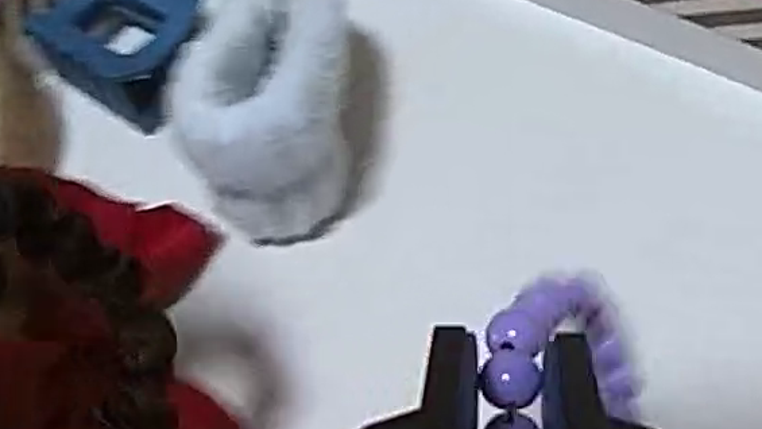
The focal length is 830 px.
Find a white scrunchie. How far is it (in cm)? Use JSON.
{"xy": [259, 87], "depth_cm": 20.6}
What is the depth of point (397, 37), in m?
0.274
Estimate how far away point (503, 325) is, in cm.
13.8
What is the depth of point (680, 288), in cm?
20.8
